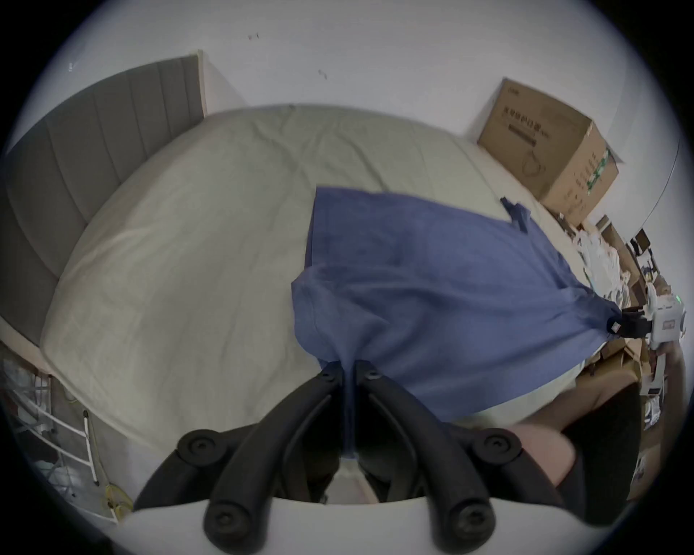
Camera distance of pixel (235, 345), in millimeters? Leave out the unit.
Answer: 157
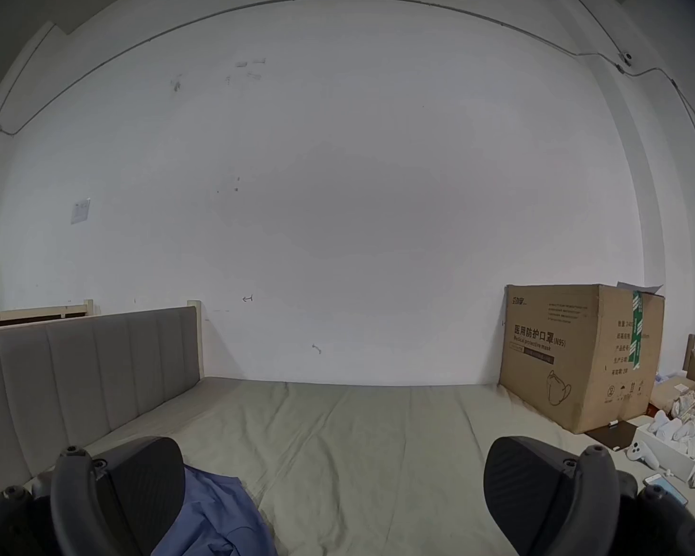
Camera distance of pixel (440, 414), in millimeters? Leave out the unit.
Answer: 840
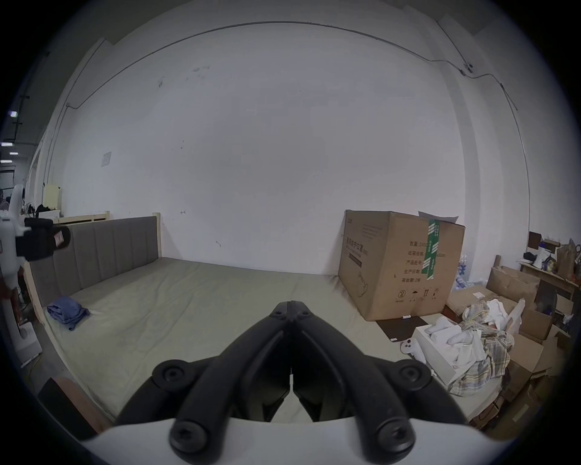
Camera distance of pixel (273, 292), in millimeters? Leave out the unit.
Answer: 898
